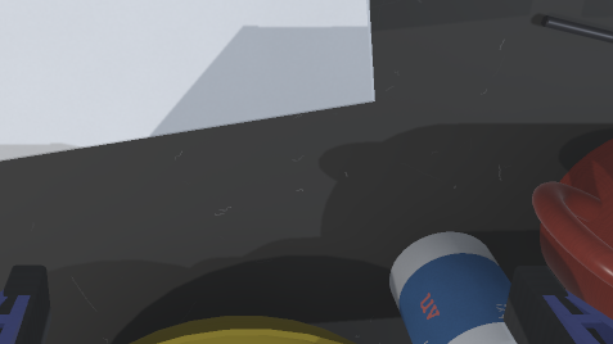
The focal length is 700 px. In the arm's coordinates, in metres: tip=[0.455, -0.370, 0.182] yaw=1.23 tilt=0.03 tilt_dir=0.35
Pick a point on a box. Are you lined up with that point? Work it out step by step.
Box: at (75, 16)
Going straight down, the gripper lands at: (237, 78)
Gap right in the image: about -0.044 m
Gap up in the image: about 0.055 m
Image right, in the arm's axes = (cos(yaw), sin(yaw)) = (cos(1.23), sin(1.23)) = (0.334, 0.942)
Image up, in the arm's axes = (-sin(yaw), cos(yaw)) = (-0.942, 0.334)
Move = gap right * image right + gap up * image up = -0.044 * (0.334, 0.942) + 0.055 * (-0.942, 0.334) = (-0.067, -0.023) m
Goal = tip + move = (0.455, -0.370) + (-0.067, -0.023) = (0.388, -0.393) m
Distance to move = sqrt((-0.067)^2 + (-0.023)^2) = 0.071 m
Lined up (within 0.02 m)? 0.071 >= 0.02, so no
